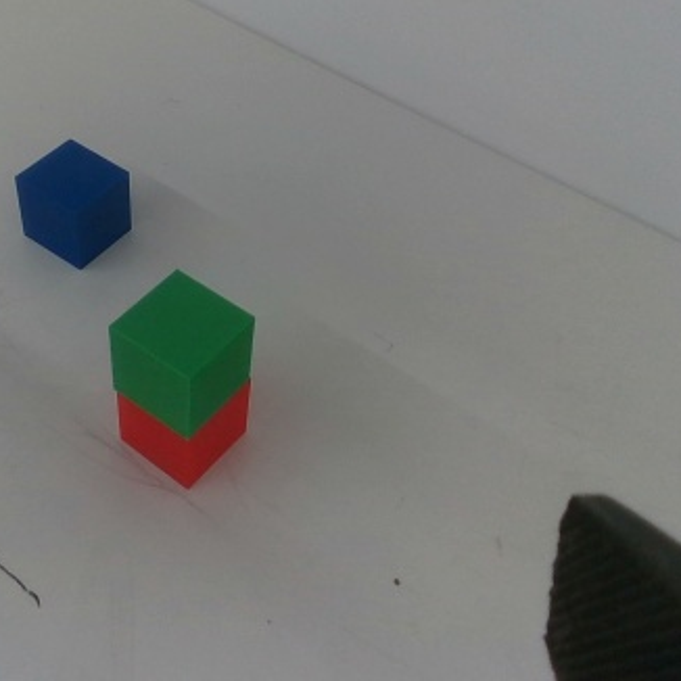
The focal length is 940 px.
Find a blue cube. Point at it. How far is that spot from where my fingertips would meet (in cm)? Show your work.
Where the fingertips would meet: pixel (268, 564), depth: about 11.9 cm
Blue cube: pixel (72, 186), depth: about 58.0 cm
Ahead = object depth - fingertip depth = 58.0 - 11.9 = 46.1 cm
Right of the fingertips: about -9.2 cm
Down from the fingertips: about -10.8 cm
Straight-line distance = sqrt(ahead^2 + right^2 + down^2) = sqrt(46.1^2 + (-9.2)^2 + (-10.8)^2) = 48.2 cm
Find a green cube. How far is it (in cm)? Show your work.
Position in the image: (184, 333)
Edge pixels: (141, 405), (218, 296)
Span in pixels = sqrt((218 - 141)^2 + (405 - 296)^2) = 133 px
Physical span: about 6.8 cm
Depth = focal length * physical span / span in pixels = 940 * 6.8 / 133 = 48.1 cm
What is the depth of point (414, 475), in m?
0.521
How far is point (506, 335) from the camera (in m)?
0.594
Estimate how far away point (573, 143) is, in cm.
67.6
